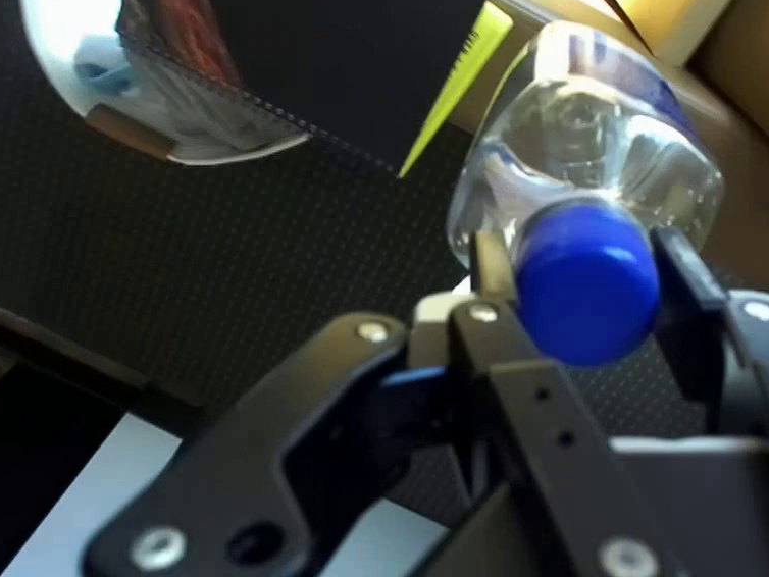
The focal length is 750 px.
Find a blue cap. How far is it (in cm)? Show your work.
Pixel: (587, 303)
Edges: (581, 201), (594, 366)
Size in the image = √((594 − 581)² + (366 − 201)²) = 166 px
True size ≈ 3.8 cm
Distance = focal length × true size ÷ size in the image = 750 × 3.8 ÷ 166 = 17.2 cm
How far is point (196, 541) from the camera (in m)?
0.081
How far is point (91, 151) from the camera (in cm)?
136.8
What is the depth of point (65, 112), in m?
1.339
